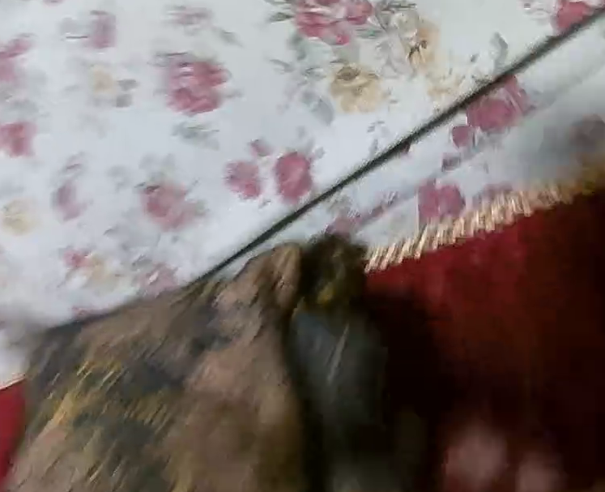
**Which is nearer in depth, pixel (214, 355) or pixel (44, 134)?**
pixel (214, 355)

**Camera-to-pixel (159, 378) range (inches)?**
approximately 7.0 inches

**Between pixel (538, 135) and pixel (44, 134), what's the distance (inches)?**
approximately 9.2 inches

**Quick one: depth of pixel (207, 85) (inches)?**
approximately 8.1 inches

